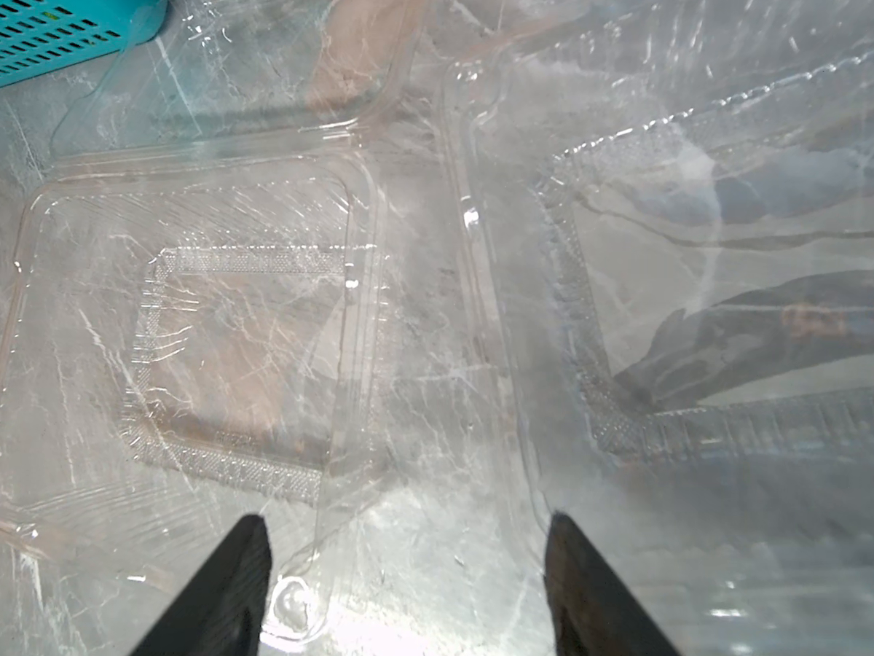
### Could you estimate how far the teal basket at pixel (x=3, y=12) is from the fingertips of the gripper in cm?
About 31.4 cm

### Determine whether the container at pixel (x=784, y=173) is positioned to the right of the gripper in the frame. Write 1 for yes and 0 for no.
1

### how far forward along the gripper's pointing direction is the container at pixel (x=784, y=173) relative to the finger tips
Measure in cm.
About 8.7 cm

